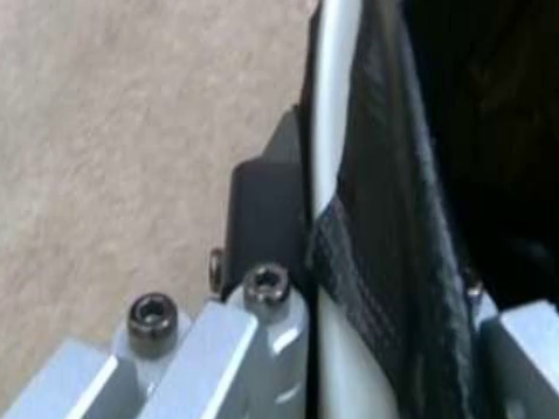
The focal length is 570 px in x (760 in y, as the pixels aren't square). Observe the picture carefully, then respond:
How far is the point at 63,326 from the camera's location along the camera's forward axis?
35.0cm

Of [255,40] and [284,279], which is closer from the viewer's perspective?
[284,279]

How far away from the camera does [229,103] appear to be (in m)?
0.410

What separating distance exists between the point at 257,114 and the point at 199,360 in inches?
13.07

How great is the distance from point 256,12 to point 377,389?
0.363 metres

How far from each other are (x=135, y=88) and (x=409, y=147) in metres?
0.342

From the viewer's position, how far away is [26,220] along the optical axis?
37.3 cm

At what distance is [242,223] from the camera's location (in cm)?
11.9

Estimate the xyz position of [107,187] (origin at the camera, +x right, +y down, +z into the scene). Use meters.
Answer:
(-0.116, -0.012, 0.385)

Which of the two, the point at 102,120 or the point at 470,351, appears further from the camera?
the point at 102,120

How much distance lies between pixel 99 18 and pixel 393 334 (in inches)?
15.20

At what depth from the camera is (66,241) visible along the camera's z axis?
37.0cm

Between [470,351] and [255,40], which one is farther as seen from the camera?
[255,40]

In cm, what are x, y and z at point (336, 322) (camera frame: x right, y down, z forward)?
(1.0, 1.5, 10.8)

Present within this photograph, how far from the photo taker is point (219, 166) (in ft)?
1.292

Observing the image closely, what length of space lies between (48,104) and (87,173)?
0.053 metres

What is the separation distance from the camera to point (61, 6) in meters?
0.430

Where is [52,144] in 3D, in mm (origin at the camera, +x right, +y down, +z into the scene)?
(-157, -35, 392)

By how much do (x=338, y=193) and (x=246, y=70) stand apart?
31.9 cm

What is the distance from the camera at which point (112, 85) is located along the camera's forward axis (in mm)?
411

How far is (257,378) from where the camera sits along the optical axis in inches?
3.57
